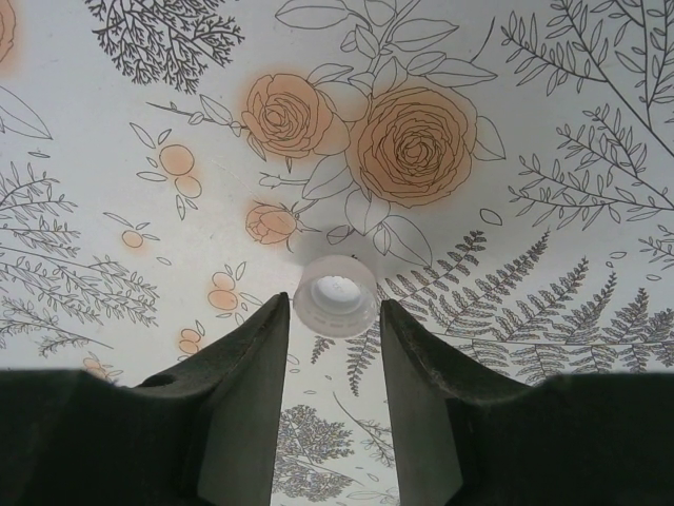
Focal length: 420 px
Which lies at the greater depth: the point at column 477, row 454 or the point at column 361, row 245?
The point at column 361, row 245
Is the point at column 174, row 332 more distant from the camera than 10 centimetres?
Yes
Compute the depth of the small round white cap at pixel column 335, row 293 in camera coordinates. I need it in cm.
15.3 centimetres
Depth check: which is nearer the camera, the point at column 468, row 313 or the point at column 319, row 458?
The point at column 468, row 313
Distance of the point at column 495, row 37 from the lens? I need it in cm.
11.2 centimetres
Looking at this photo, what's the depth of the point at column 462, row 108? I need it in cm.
12.3 centimetres
